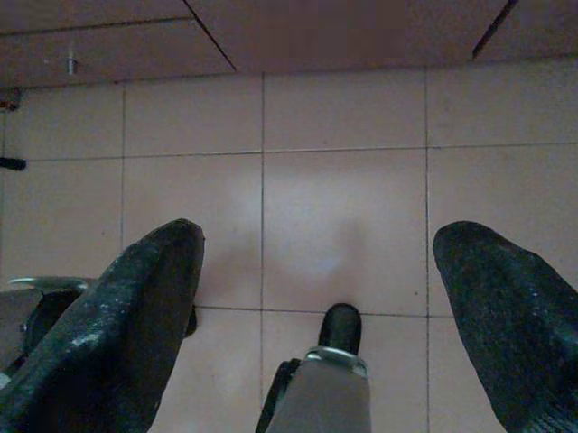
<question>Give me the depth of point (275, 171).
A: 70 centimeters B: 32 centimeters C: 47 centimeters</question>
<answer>A</answer>
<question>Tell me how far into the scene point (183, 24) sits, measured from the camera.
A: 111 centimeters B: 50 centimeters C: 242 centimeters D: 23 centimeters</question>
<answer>B</answer>
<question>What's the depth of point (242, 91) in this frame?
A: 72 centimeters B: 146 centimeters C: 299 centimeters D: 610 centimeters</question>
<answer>A</answer>
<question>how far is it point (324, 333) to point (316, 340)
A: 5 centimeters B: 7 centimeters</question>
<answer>A</answer>
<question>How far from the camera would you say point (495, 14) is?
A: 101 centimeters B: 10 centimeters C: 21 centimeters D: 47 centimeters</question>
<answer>D</answer>
